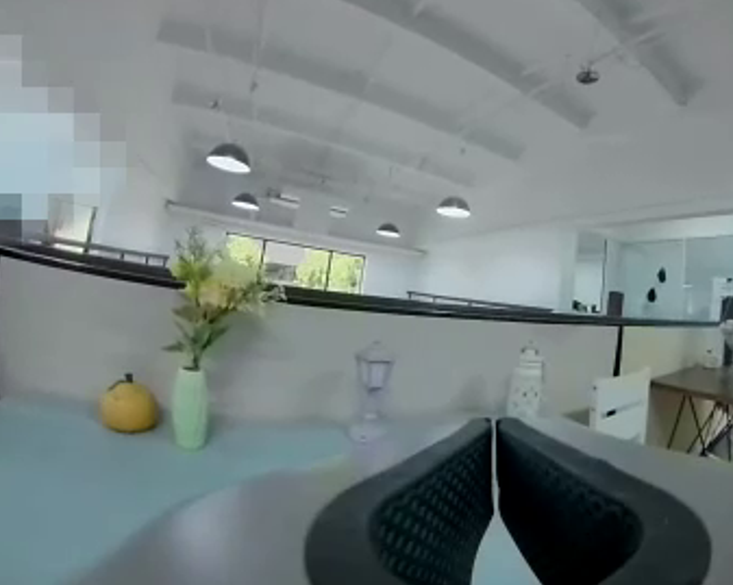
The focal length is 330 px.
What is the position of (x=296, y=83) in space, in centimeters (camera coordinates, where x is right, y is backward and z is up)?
(-105.5, -396.5, 263.5)

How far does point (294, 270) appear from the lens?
5.488m

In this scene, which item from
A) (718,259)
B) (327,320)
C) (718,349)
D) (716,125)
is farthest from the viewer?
(718,259)

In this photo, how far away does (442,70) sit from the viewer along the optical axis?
3.328 metres

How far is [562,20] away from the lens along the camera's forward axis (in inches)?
79.90

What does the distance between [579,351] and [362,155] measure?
504.4 centimetres

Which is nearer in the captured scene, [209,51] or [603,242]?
[209,51]

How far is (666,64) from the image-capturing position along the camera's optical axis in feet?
6.003

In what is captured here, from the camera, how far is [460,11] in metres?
2.429

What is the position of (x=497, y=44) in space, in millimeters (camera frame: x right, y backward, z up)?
(1189, -2711, 2643)

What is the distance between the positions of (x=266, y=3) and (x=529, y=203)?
4.388 metres

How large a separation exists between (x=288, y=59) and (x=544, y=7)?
3051mm

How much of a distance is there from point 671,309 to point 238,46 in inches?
271.74

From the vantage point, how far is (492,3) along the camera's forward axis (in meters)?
2.181

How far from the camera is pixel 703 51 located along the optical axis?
1.428 meters

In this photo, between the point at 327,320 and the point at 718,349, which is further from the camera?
the point at 718,349

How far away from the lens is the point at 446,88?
11.897 feet
